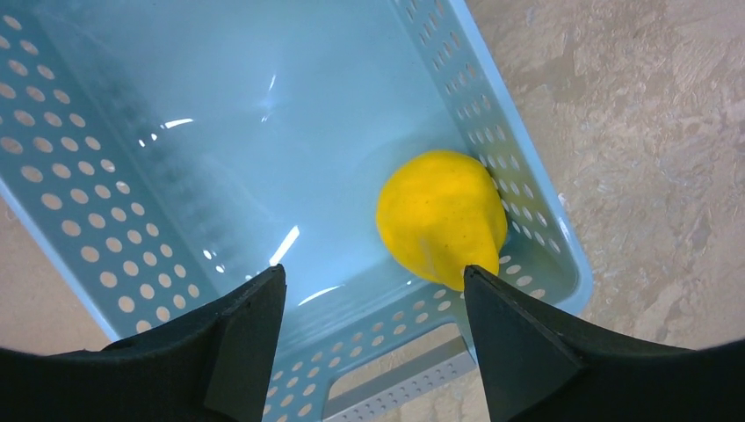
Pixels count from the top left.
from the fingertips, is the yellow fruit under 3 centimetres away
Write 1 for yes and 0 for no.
0
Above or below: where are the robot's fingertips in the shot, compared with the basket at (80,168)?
below
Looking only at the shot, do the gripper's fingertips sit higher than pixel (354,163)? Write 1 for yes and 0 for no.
0
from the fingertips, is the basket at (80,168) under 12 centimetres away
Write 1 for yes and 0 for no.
0
